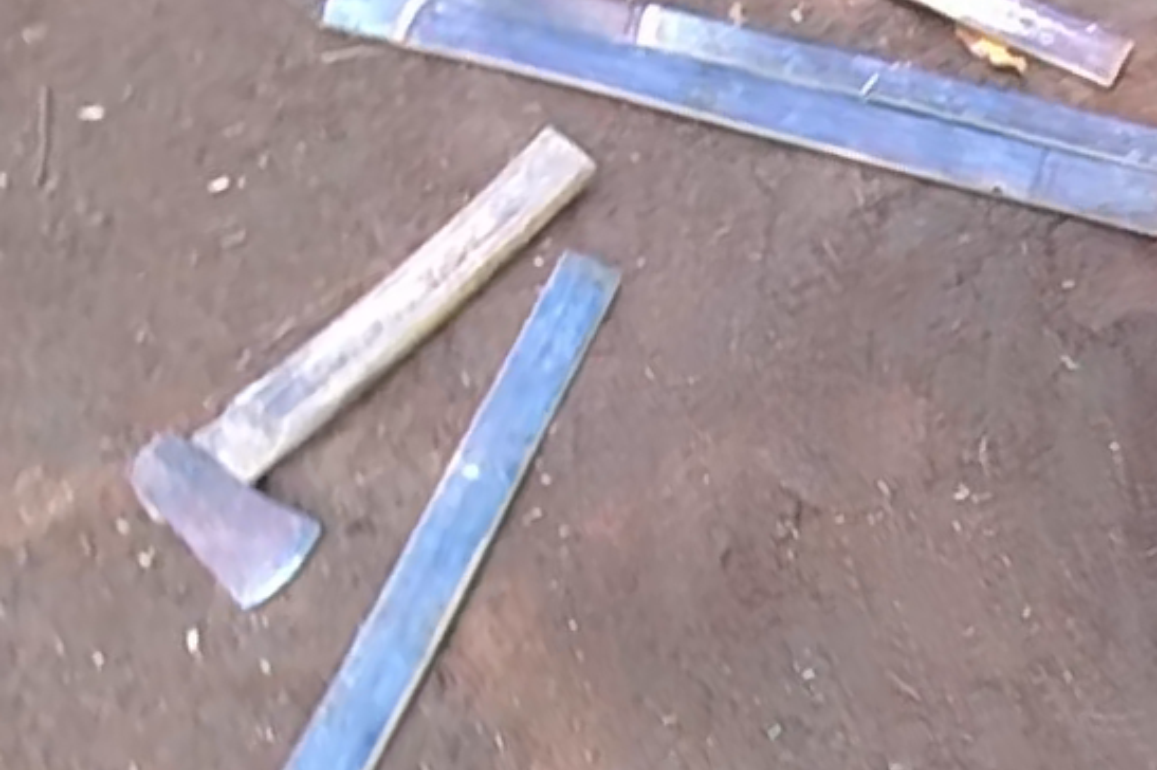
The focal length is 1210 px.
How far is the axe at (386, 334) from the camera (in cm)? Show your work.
Edges: (185, 544), (581, 148)
Actual size: about 27.2 cm
Size in pixels = sqrt((581 - 185)^2 + (544 - 148)^2) = 560 px
Depth = focal length * actual size / size in pixels = 1210 * 27.2 / 560 = 58.8 cm
